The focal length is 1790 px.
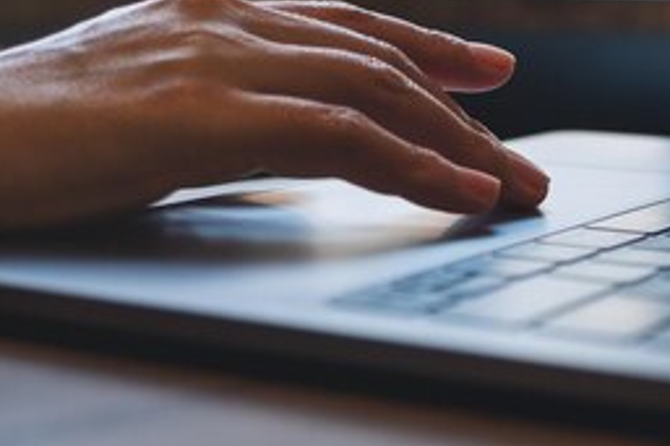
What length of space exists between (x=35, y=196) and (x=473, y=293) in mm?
220

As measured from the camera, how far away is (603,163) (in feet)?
2.87

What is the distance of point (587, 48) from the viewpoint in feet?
6.17

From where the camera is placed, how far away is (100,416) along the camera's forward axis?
0.50m

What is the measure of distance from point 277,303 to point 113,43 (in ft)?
0.81

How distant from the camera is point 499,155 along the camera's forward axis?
0.73 metres

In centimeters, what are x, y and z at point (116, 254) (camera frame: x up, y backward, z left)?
(-1, -64, 8)

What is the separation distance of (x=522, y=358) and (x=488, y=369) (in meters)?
0.01

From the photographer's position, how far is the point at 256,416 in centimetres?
49

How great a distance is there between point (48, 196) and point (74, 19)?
0.93 meters

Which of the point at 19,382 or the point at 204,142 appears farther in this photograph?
the point at 204,142

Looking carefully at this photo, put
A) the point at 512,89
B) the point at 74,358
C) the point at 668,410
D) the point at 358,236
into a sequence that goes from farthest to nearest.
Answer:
the point at 512,89, the point at 358,236, the point at 74,358, the point at 668,410

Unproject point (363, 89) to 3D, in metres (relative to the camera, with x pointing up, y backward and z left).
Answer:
(0.06, -0.75, -0.01)

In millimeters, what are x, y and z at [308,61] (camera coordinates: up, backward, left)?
(67, -740, 11)

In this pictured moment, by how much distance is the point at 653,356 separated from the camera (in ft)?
1.54

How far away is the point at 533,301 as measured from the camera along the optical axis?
532 millimetres

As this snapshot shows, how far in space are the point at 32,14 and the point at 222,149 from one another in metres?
0.91

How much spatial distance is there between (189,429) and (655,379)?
13cm

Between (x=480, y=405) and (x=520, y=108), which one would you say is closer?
(x=480, y=405)

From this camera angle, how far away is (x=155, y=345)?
0.57 metres

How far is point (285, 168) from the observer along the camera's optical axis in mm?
715

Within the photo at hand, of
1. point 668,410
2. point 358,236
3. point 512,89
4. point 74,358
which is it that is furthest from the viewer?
point 512,89
